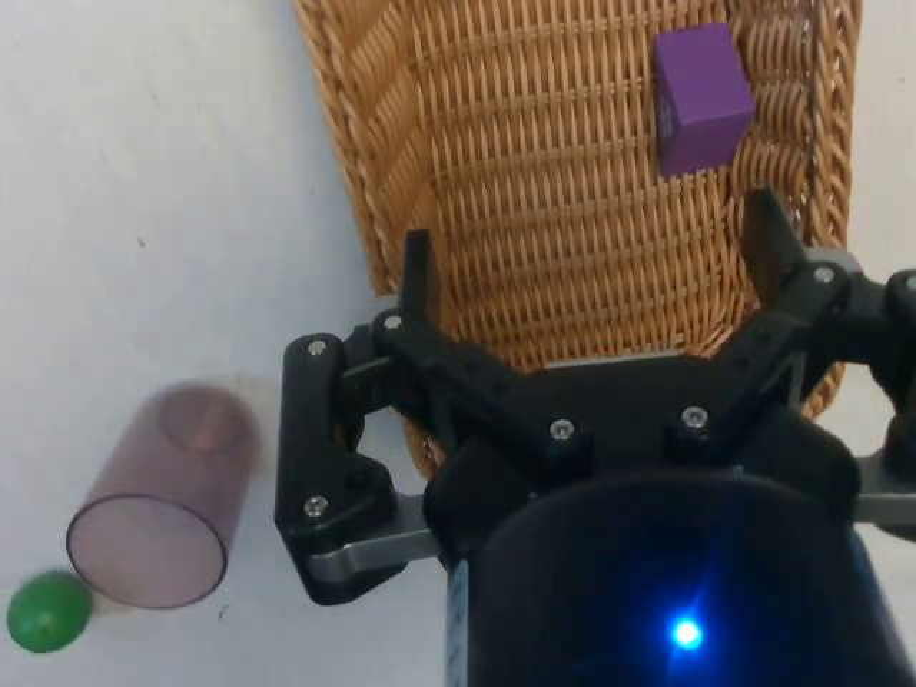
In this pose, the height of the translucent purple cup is 9.8 cm.
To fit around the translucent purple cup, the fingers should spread 6.6 cm.
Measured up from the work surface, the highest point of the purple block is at 4.3 cm.
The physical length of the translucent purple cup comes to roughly 11.3 cm.
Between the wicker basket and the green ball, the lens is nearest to the wicker basket.
